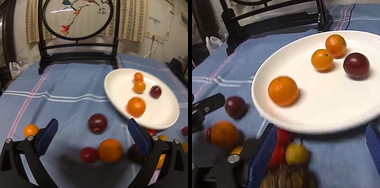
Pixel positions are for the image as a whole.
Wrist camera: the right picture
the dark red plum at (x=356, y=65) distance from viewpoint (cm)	22
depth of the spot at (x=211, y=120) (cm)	30
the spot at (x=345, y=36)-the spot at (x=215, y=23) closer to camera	spot at (x=345, y=36)
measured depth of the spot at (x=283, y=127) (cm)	19
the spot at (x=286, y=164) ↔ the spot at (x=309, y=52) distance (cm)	25
